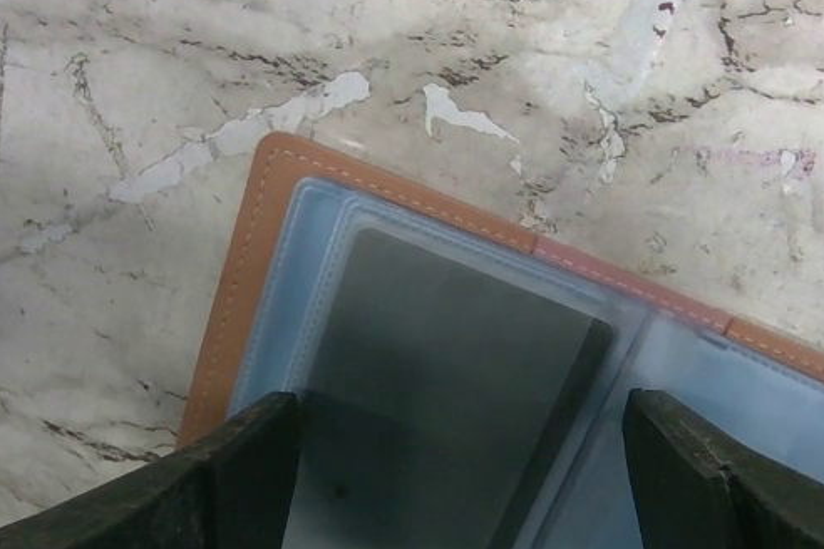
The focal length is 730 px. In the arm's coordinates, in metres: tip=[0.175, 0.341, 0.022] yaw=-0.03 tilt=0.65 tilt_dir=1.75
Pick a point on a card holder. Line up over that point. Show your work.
Card holder: pixel (459, 340)
Spot straight below the gripper: (472, 389)
Error right in the picture ≈ -0.002 m
Error up in the picture ≈ 0.011 m
Picture right, in the arm's axes = (cos(yaw), sin(yaw)) = (cos(-0.03), sin(-0.03)) = (1.000, -0.030)
Picture up, in the arm's axes = (-sin(yaw), cos(yaw)) = (0.030, 1.000)
Move = error right × picture right + error up × picture up = -0.002 × (1.000, -0.030) + 0.011 × (0.030, 1.000) = (-0.002, 0.011) m
New position = tip + move = (0.175, 0.341) + (-0.002, 0.011) = (0.173, 0.352) m
Distance to move = √((-0.002)² + 0.011²) = 0.011 m
Lined up before moving (within 0.02 m)? 0.011 < 0.02, so yes
